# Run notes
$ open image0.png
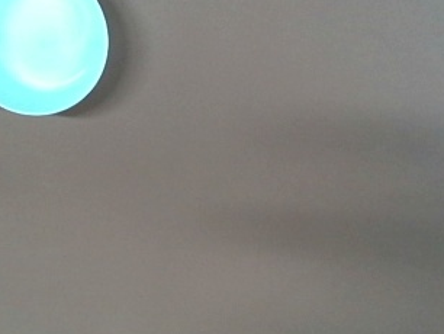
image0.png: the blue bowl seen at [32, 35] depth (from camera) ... 45.7 cm
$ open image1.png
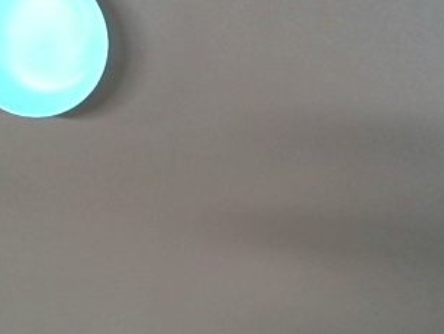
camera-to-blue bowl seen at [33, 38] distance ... 45.8 cm
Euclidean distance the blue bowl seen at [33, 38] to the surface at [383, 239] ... 35.6 cm
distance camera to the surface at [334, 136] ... 49.5 cm
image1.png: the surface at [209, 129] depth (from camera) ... 49.1 cm
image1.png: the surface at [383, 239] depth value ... 52.3 cm
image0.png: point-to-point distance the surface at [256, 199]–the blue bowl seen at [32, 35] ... 24.0 cm
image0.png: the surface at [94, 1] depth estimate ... 42.1 cm
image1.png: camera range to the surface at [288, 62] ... 47.7 cm
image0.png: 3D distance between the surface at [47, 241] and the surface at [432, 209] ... 35.4 cm
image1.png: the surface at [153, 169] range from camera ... 49.9 cm
